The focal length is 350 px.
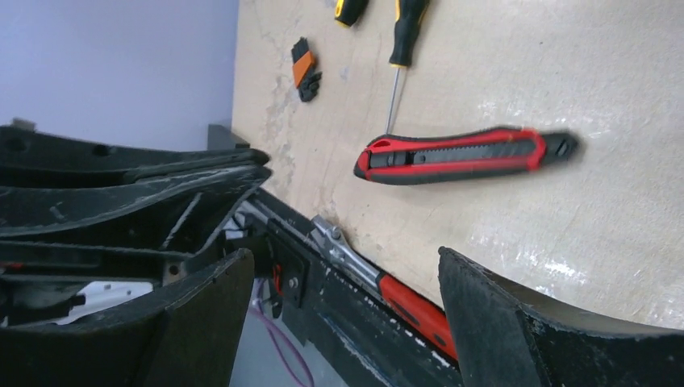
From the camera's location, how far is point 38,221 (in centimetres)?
14.9

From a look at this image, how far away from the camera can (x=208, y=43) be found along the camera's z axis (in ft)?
2.119

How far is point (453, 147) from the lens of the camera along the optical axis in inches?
9.49

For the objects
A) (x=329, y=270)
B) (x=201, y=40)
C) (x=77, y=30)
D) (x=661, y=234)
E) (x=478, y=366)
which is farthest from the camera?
(x=201, y=40)

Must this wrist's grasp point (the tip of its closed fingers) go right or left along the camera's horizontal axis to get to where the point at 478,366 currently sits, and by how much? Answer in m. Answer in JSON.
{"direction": "right", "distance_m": 0.040}

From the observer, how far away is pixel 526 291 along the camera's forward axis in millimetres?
96

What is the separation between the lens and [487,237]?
25.3 centimetres

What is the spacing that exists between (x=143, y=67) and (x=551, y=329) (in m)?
0.706

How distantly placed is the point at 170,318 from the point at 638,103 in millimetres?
229

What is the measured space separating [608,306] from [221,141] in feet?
1.988

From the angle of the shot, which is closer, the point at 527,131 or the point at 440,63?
the point at 527,131

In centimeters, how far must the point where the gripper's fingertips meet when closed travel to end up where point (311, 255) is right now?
30.1

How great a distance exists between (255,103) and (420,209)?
14.86 inches

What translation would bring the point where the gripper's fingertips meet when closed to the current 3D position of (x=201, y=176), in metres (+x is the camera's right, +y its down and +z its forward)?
(-0.071, -0.037, 0.024)

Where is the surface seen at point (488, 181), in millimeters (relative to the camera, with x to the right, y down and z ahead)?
(100, -12, 249)

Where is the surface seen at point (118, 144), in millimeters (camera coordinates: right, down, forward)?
(-405, -94, 610)

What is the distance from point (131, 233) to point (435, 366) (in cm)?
24.9

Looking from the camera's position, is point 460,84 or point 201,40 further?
point 201,40

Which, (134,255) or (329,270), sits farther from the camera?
(329,270)

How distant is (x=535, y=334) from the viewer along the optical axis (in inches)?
2.82

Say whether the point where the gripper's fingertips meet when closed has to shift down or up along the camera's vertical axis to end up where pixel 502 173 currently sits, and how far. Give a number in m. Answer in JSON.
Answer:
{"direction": "up", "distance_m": 0.042}

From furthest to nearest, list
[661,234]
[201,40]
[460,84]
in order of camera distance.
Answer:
1. [201,40]
2. [460,84]
3. [661,234]

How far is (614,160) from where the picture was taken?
189 millimetres

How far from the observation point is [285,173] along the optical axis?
0.496 m

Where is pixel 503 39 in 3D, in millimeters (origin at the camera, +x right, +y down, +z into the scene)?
(105, -108, 235)

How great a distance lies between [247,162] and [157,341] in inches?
4.57

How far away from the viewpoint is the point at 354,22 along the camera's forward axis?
1.119 ft
